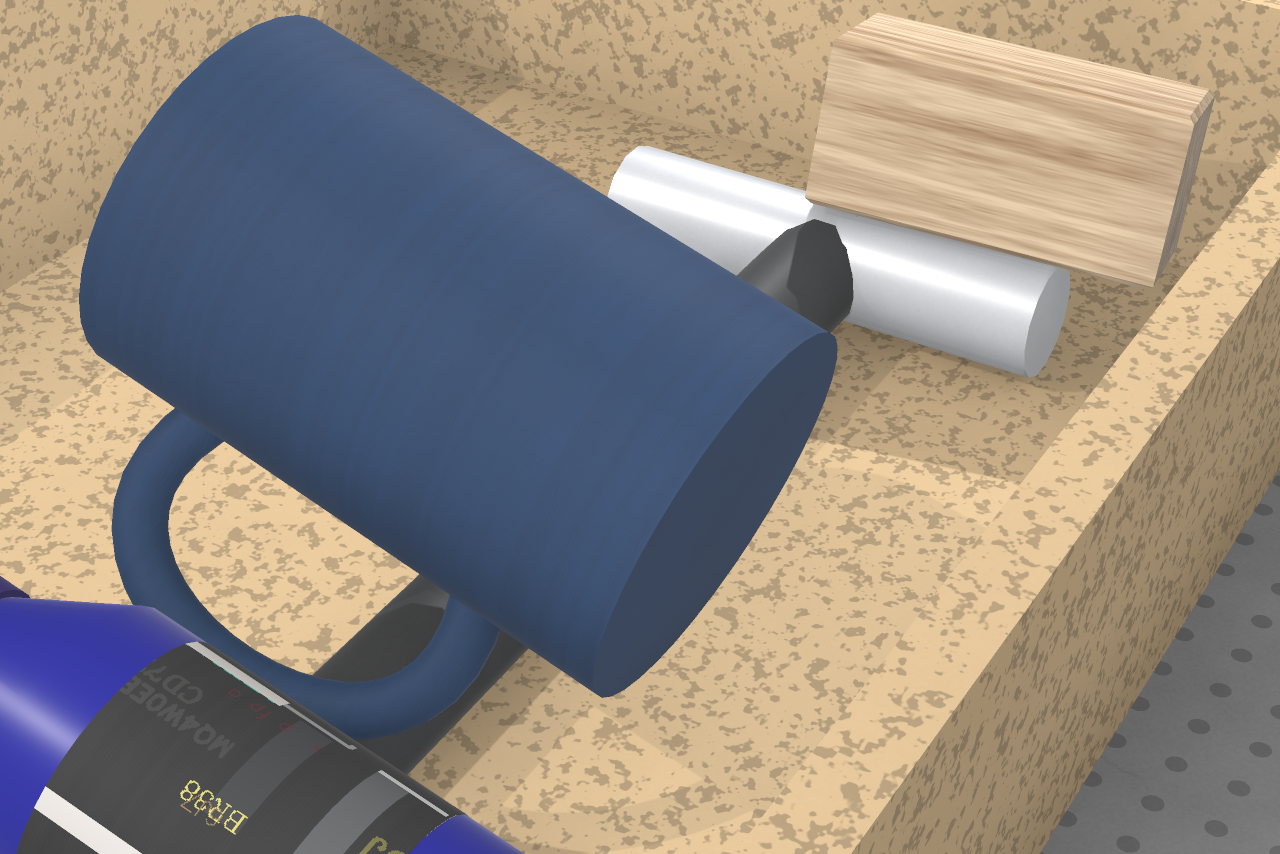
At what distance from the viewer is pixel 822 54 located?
1.943ft

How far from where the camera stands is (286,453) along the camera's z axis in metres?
0.375

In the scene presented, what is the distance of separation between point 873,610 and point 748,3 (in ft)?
0.666

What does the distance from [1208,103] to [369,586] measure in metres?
0.216

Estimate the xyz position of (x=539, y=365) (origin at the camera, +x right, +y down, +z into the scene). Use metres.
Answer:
(-0.015, -0.009, 0.352)

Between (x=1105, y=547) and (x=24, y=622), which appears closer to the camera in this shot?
(x=24, y=622)

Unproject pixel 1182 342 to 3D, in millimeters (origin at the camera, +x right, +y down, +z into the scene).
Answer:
(97, -15, 407)

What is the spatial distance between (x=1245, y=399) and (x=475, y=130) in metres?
0.164

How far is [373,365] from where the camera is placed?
1.177 feet

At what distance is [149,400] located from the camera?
1.692ft

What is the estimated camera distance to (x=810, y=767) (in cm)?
31.8

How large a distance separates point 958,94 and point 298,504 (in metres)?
0.171

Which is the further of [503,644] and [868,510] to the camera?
[868,510]

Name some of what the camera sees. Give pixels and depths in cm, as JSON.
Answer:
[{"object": "block", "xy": [1008, 147], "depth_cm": 50.9}]

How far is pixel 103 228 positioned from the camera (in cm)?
37.4

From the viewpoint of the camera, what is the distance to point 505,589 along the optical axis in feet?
1.187

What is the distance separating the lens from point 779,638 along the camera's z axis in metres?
0.450

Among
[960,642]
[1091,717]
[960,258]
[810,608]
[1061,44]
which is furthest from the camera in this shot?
[1061,44]
